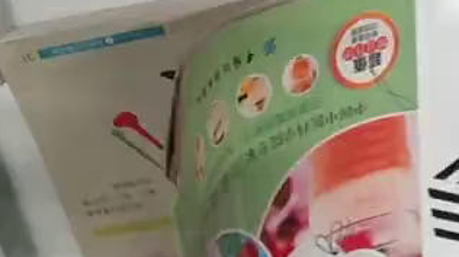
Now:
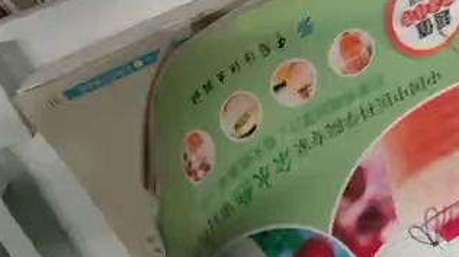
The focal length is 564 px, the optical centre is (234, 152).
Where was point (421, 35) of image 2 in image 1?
[356, 70]
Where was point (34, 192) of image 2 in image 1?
out of view
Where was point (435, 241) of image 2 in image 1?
[334, 251]
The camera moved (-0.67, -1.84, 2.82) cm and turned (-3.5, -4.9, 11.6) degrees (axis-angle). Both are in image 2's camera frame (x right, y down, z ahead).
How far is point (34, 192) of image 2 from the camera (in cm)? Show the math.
In image 1: out of view, so can't triangulate
Depth by eye ≈ 23.9 cm
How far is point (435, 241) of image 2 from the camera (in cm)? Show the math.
In image 1: (334, 251)
Lens distortion: small
Without the rotation = (334, 251) rotated by (3.5, 4.9, -11.6) degrees = (398, 190)
Parallax in y = 190 − 241 = -51 px
Pixels from centre = 190 − 152 = 38 px
Depth = (focal length × move down − pixels from centre × move ahead) ÷ parallax = (564 × (-1.84) − 38 × 2.82) ÷ (-51) = (-1037.76 − 107.16) ÷ (-51) = -1144.92 ÷ (-51) = 22.4 cm
